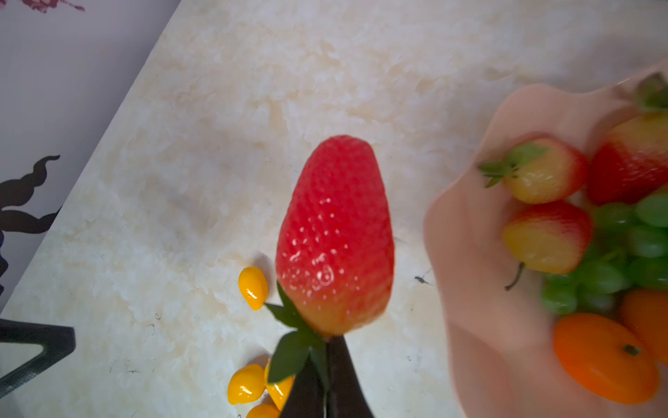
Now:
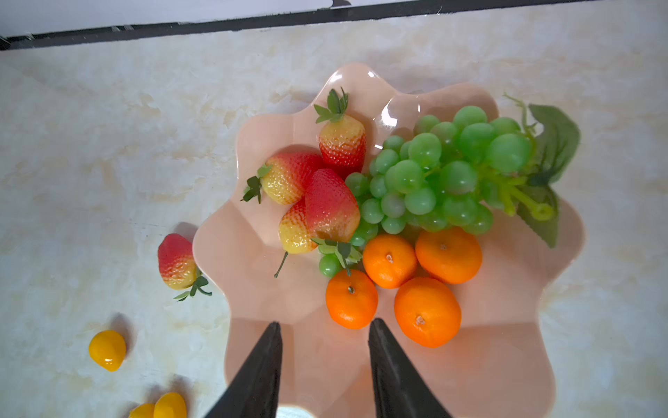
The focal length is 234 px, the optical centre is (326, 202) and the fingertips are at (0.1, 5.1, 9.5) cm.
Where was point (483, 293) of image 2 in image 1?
out of view
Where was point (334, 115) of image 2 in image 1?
[650, 109]
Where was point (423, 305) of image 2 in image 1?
out of view
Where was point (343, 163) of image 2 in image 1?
[645, 178]
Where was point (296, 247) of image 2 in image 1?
[543, 264]
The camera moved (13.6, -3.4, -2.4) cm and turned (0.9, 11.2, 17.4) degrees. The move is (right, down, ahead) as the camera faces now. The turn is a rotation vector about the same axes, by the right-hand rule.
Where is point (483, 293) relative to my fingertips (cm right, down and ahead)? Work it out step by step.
In image 1: out of view, so can't triangulate
Estimated depth: about 16.6 cm
Right of the camera: about 11.2 cm
Down from the camera: about 6.1 cm
From the fingertips = (right, down, depth) - fingertips = (11.2, 6.1, 16.6) - (0.1, 5.1, 9.5) = (11.1, 1.0, 7.1) cm
If I closed now, would that point be between the fingertips? no
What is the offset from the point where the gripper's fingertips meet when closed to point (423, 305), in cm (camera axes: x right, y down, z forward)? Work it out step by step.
In image 1: out of view, so can't triangulate
Estimated depth: about 16.2 cm
Right of the camera: about 6.8 cm
Down from the camera: about 6.7 cm
From the fingertips = (right, down, depth) - fingertips = (6.8, 6.7, 16.2) - (0.1, 5.1, 9.5) = (6.7, 1.6, 6.7) cm
If I closed now, would that point be between the fingertips? no
